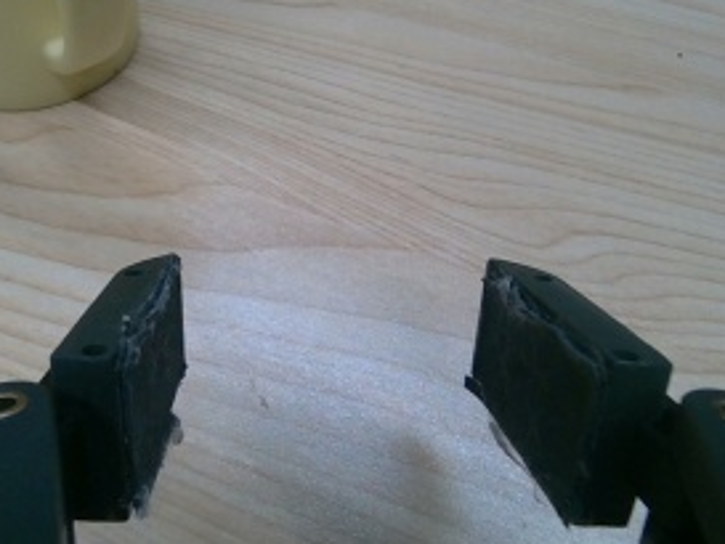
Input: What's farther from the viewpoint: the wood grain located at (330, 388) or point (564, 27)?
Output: point (564, 27)
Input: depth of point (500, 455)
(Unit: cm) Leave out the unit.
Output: 12.7
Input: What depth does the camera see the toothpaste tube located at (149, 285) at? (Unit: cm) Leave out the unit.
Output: Toothpaste tube not visible
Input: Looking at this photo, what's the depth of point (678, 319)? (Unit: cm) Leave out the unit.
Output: 15.1
